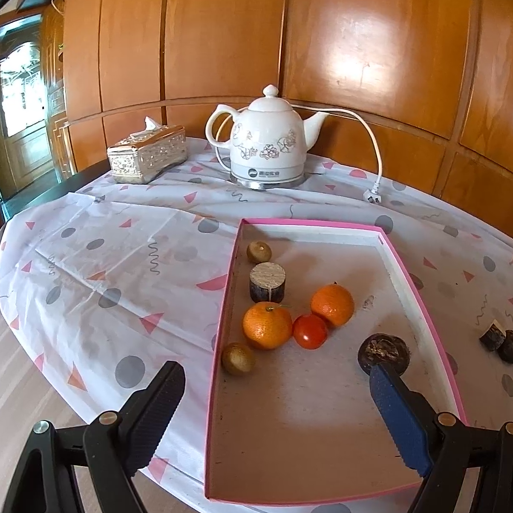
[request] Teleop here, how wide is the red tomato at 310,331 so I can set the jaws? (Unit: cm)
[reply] 2.9 centimeters
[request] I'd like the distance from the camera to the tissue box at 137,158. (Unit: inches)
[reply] 17.3 inches
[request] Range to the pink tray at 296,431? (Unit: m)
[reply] 0.171 meters
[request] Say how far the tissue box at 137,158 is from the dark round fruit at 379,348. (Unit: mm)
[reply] 550 millimeters
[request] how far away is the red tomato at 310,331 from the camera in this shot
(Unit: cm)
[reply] 21.0 centimeters
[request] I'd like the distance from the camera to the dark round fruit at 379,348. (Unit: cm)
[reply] 19.9 centimeters
